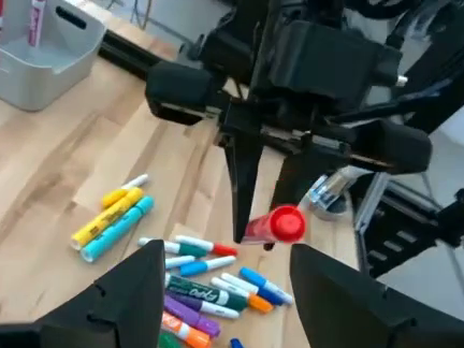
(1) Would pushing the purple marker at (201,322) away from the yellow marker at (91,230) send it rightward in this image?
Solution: yes
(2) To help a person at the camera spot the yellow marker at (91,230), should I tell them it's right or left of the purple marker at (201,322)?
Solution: left
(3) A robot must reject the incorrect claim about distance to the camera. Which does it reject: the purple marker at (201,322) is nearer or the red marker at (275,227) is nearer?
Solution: the purple marker is nearer
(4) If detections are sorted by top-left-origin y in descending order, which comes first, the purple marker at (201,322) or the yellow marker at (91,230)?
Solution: the purple marker
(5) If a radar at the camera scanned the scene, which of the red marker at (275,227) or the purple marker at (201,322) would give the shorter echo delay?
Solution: the red marker
